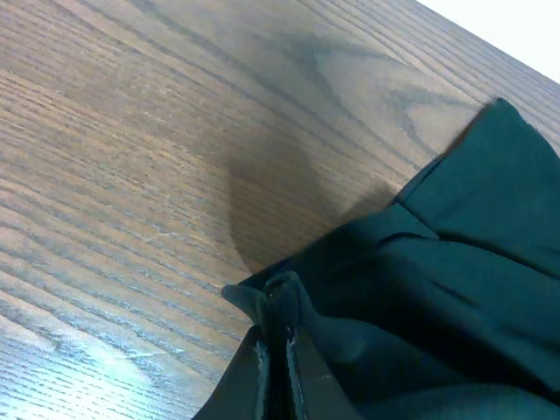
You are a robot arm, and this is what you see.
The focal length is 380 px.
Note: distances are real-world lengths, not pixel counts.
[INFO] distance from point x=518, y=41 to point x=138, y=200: 342 mm.
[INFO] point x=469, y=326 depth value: 279 mm.
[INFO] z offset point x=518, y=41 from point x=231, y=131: 60 mm.
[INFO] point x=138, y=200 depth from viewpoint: 244 mm.
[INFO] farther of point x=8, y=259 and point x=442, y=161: Point x=442, y=161.
